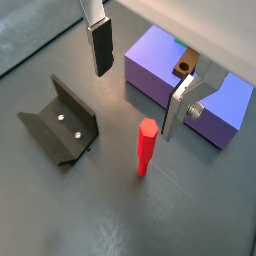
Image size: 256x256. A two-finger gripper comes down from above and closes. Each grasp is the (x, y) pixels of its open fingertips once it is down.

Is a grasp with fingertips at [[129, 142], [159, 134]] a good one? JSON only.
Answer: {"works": true}

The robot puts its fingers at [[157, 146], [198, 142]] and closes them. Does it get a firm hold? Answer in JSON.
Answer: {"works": false, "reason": "finger_hits_object"}

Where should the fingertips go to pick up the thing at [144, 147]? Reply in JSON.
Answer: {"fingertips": [[130, 139], [162, 149]]}

